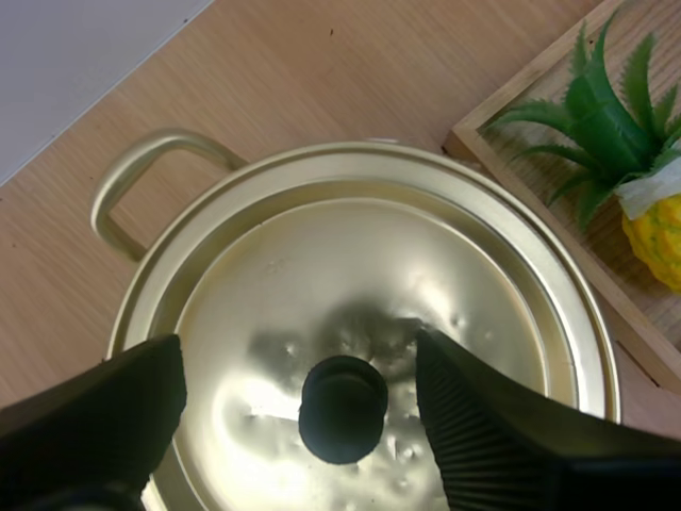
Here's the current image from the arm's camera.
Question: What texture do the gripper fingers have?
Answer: Ridged, with parallel grooves

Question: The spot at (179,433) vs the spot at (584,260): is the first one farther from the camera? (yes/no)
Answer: no

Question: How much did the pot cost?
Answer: I can't tell the pot's price from the photo.

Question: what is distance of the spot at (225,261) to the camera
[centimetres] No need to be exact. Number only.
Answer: 15

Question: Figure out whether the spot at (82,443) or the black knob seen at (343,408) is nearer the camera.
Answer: spot at (82,443)

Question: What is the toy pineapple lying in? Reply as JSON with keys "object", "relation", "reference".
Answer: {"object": "toy pineapple", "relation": "in", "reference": "wooden tray"}

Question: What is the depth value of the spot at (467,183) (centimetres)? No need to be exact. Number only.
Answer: 14

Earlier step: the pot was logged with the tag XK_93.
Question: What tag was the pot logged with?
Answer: The pot was logged with the tag XK_93.

